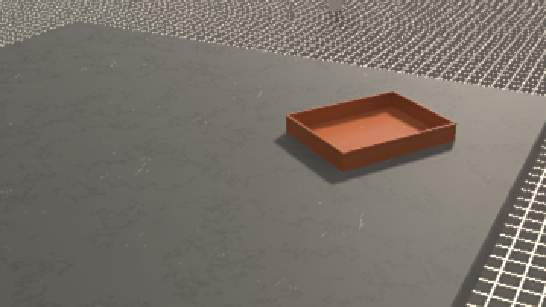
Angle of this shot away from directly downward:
64 deg
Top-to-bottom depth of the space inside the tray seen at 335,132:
19 millimetres
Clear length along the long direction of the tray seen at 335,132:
144 millimetres
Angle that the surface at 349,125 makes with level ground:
1 deg
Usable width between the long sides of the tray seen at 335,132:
111 millimetres
